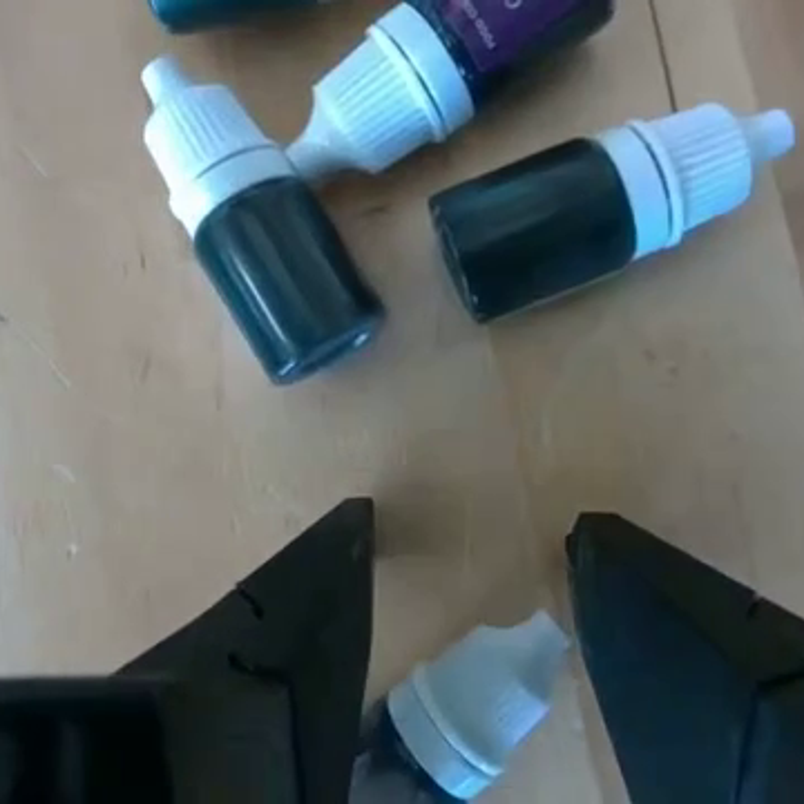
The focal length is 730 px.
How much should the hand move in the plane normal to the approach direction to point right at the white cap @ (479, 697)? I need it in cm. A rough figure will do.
0 centimeters to the left; 2 centimeters down.
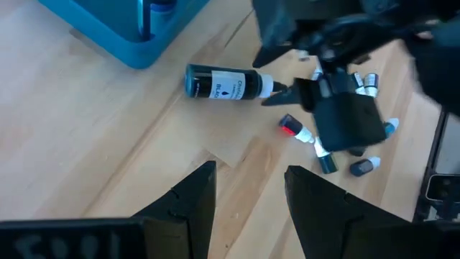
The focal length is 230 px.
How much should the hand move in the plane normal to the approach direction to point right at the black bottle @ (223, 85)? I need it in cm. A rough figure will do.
2 centimeters to the left; 2 centimeters up.
